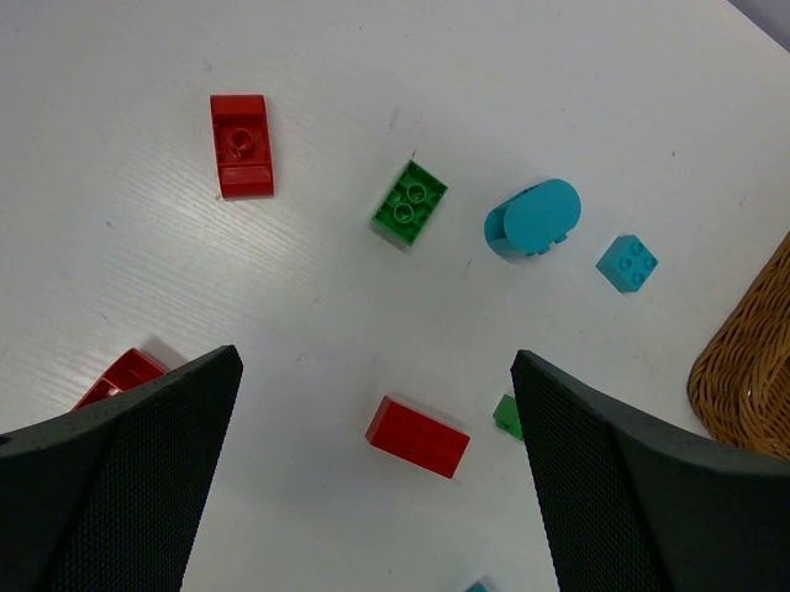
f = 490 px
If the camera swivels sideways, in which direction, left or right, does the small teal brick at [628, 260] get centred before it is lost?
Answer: right
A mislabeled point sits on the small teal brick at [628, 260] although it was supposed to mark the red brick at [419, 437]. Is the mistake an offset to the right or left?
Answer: right
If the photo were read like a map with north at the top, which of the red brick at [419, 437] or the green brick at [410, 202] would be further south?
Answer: the red brick
